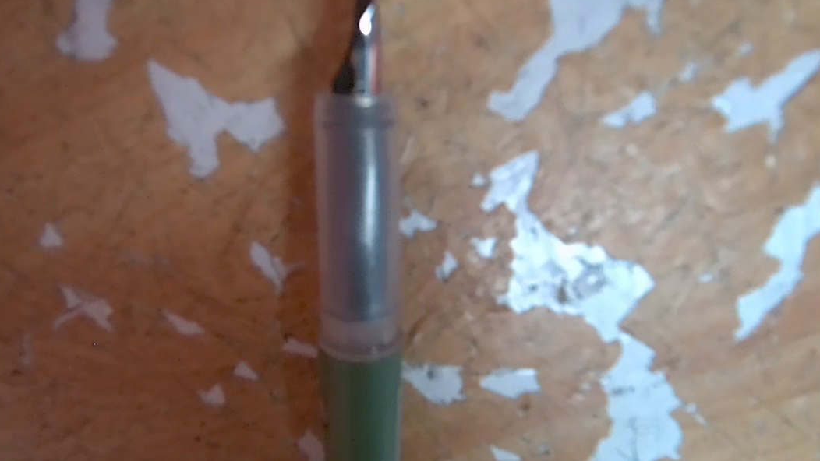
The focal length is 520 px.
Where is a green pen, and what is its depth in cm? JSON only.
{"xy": [350, 401], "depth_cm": 7.3}
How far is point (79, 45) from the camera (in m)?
0.062
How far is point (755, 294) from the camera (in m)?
0.079
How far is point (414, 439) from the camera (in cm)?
8.5
